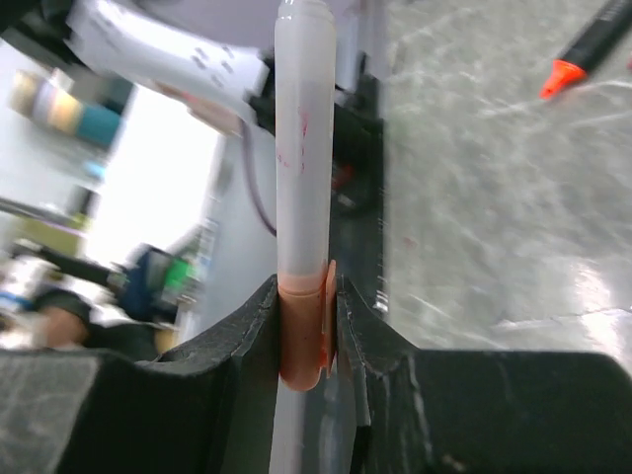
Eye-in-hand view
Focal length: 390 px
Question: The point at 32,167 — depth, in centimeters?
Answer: Maybe 212.5 cm.

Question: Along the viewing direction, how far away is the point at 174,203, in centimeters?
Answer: I'd estimate 106.8 cm.

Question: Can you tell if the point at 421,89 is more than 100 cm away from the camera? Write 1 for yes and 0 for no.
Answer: 0

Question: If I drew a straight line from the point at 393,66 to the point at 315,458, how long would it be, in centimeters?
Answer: Somewhere around 46.5 cm.

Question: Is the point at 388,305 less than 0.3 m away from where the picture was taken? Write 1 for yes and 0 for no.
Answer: 0

